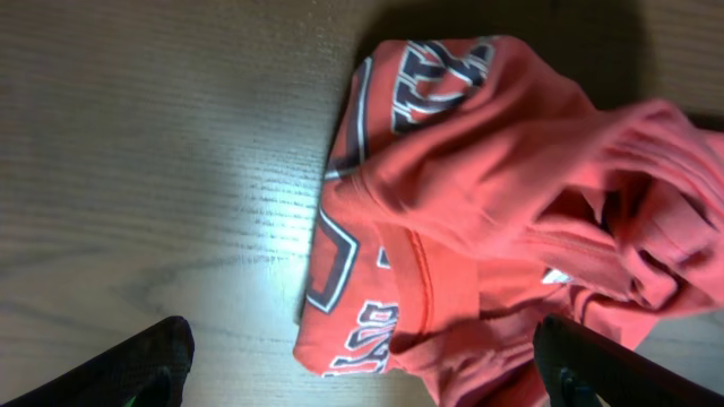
- remaining stroke from fingertips to the fabric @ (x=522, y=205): 0.051 m
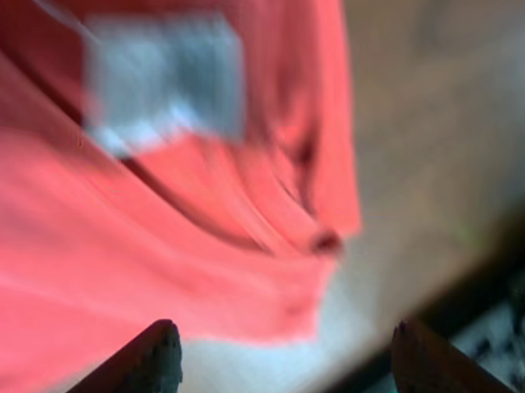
- remaining stroke from fingertips to the fabric @ (x=96, y=244): 0.082 m
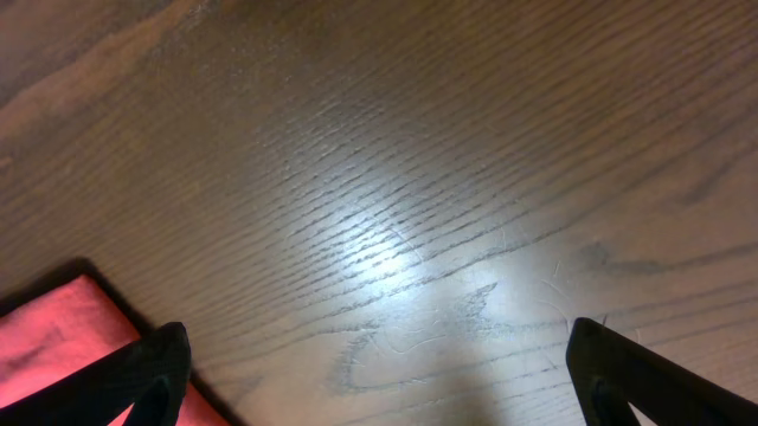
- remaining stroke from fingertips to the cloth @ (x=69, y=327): 0.102 m
